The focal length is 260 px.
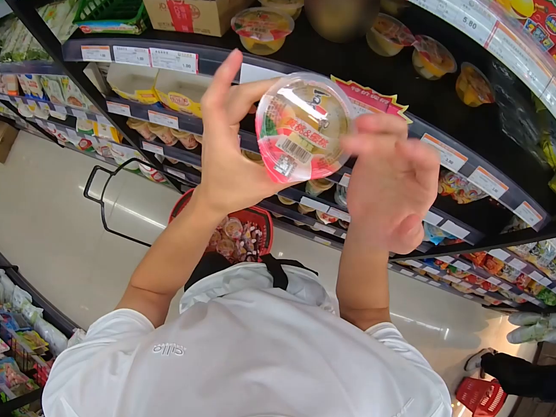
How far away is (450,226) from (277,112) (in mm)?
623

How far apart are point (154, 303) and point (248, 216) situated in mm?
1017

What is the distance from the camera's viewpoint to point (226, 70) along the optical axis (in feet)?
0.518

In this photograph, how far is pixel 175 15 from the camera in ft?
1.054

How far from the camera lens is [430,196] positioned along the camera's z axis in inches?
7.26

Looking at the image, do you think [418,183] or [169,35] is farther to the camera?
[169,35]

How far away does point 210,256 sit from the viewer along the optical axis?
0.951 meters

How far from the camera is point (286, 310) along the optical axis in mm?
348

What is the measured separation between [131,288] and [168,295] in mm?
62

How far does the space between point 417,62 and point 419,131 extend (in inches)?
5.31

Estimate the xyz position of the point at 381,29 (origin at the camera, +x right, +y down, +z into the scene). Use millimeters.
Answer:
(175, -286, 326)

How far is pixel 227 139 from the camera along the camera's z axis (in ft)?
0.642

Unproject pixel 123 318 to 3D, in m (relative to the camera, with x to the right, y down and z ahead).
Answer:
(-0.190, 0.139, 0.265)

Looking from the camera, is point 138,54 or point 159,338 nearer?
point 159,338

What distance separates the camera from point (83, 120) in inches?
34.41

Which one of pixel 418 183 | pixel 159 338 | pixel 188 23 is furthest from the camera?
pixel 188 23

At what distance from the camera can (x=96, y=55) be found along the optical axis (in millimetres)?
357

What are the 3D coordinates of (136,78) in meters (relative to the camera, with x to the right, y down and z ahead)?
(-0.382, -0.366, 0.585)

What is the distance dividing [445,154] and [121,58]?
0.590 m

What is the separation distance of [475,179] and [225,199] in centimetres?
41.8

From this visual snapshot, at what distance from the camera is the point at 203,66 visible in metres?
0.363

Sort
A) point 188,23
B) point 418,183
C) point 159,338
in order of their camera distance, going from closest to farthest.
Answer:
point 418,183 < point 159,338 < point 188,23
